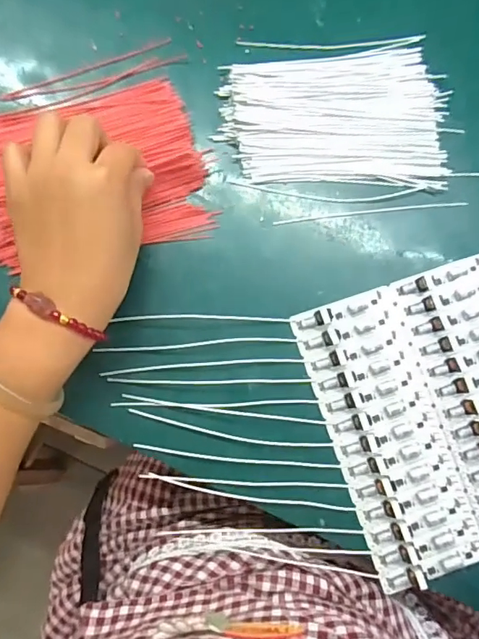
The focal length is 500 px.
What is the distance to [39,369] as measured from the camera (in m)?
0.288

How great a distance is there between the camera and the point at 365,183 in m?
0.370

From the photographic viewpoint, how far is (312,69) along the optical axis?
36.8cm

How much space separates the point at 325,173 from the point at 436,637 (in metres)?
0.365

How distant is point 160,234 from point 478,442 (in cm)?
26.3

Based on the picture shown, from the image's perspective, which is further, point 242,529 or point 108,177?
point 242,529

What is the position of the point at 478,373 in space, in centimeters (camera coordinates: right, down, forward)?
(16.6, 3.7, 34.8)

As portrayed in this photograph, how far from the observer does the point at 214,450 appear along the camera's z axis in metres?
0.343

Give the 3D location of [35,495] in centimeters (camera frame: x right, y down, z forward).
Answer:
(-45.7, 39.4, 112.4)

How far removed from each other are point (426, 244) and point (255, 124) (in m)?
0.151

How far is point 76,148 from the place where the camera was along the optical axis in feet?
0.968

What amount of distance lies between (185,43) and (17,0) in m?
0.130

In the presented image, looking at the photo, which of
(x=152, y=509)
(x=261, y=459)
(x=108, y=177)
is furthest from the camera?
(x=152, y=509)

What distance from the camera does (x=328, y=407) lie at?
1.133ft

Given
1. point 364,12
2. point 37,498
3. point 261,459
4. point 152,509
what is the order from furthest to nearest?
point 37,498 → point 152,509 → point 364,12 → point 261,459

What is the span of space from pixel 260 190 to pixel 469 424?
8.63 inches

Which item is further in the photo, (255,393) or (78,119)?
(255,393)

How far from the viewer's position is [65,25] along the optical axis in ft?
1.233

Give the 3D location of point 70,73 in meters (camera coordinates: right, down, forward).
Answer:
(-0.126, -0.184, 0.374)

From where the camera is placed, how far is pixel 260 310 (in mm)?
358

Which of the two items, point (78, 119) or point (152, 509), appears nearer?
point (78, 119)

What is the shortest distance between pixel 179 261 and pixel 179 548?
220mm

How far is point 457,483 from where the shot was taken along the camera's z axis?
1.120 ft
